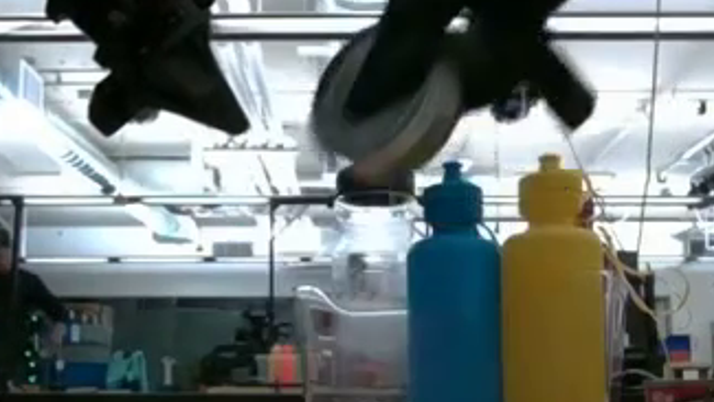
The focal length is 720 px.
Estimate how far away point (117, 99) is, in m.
0.55
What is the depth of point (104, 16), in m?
0.45
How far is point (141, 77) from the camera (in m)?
0.48
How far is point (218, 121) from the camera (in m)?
0.49
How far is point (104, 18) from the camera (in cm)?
44.7
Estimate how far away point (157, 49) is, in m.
0.44
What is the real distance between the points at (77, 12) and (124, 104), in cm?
9.7
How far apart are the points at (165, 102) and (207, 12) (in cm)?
6.5
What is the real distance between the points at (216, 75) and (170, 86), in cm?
3.3
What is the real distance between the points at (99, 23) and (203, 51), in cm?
6.6
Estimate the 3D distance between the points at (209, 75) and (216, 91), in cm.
1.1
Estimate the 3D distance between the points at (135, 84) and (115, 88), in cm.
4.3
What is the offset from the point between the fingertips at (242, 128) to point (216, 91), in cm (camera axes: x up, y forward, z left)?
2.1, -1.6, 1.5
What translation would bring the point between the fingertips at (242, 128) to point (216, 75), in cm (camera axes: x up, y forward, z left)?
3.2, -1.6, 1.5
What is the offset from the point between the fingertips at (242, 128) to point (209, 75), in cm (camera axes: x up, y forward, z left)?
3.1, -1.8, 1.9
